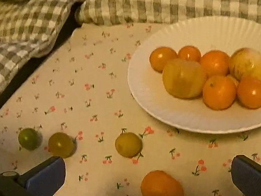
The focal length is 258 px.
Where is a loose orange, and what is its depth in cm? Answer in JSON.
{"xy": [162, 190], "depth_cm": 21.1}
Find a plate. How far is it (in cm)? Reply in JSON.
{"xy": [150, 101], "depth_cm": 27.8}
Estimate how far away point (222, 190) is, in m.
0.228
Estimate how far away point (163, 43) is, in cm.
35.2
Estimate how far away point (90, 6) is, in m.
0.475
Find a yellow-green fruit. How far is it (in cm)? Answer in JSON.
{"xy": [128, 145], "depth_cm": 26.5}
